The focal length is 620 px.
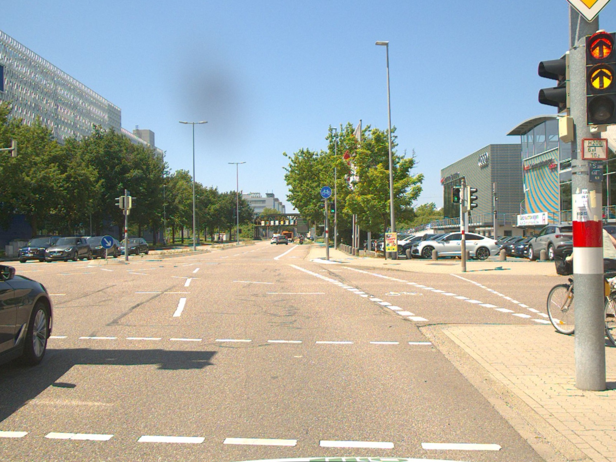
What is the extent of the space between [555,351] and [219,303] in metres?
7.04

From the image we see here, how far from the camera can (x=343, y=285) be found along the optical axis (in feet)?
55.1

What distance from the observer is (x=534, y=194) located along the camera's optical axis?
60049 mm

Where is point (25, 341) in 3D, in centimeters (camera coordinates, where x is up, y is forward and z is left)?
(-106, 636, 285)

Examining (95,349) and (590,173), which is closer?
(95,349)

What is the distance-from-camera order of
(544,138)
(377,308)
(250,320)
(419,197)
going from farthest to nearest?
(544,138) → (419,197) → (377,308) → (250,320)

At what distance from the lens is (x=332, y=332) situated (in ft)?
30.4

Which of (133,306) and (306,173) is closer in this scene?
(133,306)

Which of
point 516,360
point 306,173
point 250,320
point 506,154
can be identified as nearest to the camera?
point 516,360

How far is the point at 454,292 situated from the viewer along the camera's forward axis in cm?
1474

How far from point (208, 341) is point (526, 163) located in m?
59.1

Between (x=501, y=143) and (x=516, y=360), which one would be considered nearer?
(x=516, y=360)

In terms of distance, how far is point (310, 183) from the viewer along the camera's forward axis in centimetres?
6344

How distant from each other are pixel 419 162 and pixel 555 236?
28.1 ft

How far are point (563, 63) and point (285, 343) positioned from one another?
183 inches

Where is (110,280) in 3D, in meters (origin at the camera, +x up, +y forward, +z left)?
(-1.45, 19.22, 6.05)

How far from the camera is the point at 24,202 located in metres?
66.3

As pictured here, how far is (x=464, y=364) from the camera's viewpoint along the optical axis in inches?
278

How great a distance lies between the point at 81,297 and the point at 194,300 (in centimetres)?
284

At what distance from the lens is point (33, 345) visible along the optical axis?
6.74 meters

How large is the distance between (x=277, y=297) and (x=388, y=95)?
18488 millimetres

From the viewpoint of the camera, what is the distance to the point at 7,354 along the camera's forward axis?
6039 mm

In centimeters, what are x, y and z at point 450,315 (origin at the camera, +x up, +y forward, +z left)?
(-144, 1105, -254)
